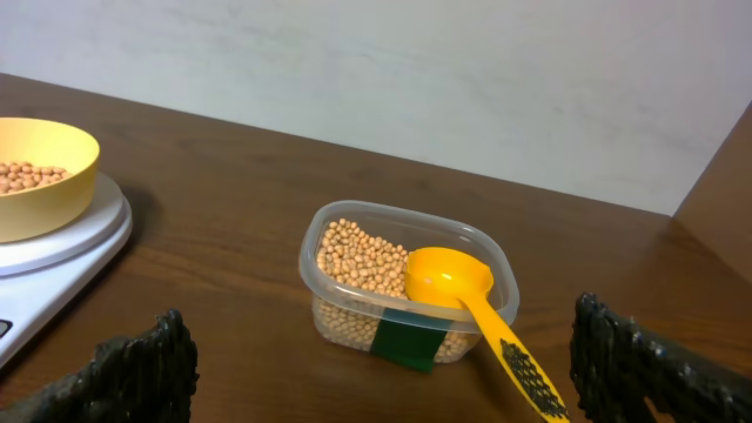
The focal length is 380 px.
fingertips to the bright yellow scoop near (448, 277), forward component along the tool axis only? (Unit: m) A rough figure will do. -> That'd be 0.17 metres.
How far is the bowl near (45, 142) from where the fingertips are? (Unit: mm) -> About 352 millimetres from the bowl near (45, 142).
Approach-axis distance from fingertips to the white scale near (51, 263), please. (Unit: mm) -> Around 152 millimetres to go.
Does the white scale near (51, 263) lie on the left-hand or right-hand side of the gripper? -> Hmm, left.
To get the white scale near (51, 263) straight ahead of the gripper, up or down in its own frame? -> In the gripper's frame, the vertical direction toward the white scale near (51, 263) is down.
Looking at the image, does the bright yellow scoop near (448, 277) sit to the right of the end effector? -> yes
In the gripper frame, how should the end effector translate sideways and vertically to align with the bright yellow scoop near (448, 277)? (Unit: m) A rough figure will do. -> Move the gripper 0.06 metres right and 0.09 metres down.
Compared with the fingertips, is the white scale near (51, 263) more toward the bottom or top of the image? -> The white scale near (51, 263) is nearer the top of the image than the fingertips.
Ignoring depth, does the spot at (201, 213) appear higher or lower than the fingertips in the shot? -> In the shot, the spot at (201, 213) appears higher than the fingertips.
